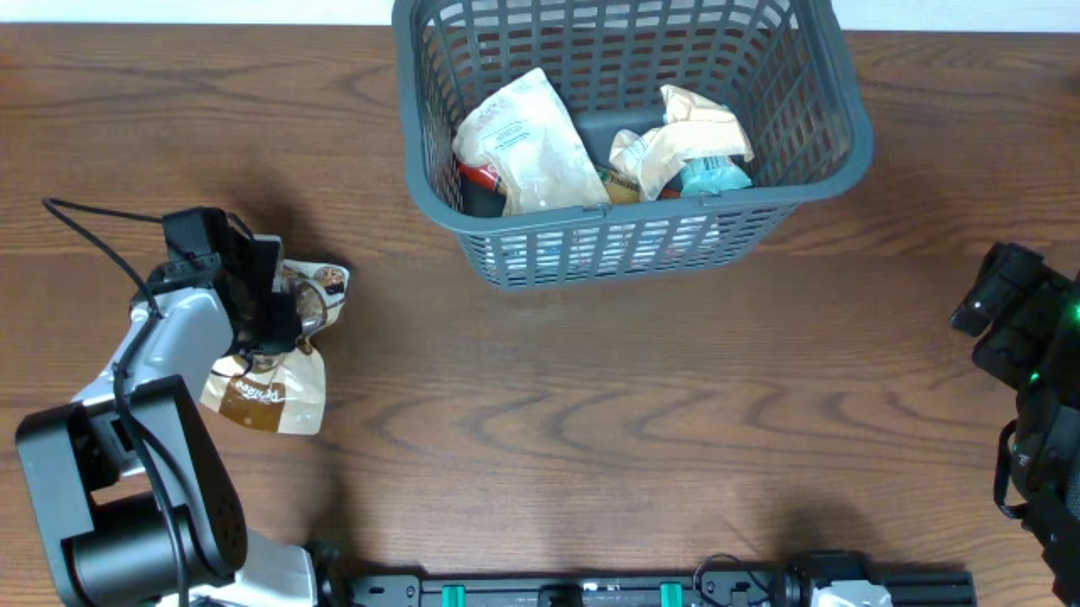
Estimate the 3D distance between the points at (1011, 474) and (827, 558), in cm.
35.5
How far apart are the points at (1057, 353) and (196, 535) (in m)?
0.462
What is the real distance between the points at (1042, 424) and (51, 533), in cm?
52.7
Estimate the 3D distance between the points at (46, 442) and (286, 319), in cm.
39.2
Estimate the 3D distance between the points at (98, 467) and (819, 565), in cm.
59.0
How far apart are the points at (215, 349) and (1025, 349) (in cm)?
56.6
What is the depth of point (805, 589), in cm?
69.4
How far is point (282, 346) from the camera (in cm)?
82.1
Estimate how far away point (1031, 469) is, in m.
0.381
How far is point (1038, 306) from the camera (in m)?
0.449
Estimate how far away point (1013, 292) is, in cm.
47.2
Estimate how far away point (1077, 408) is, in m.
0.358
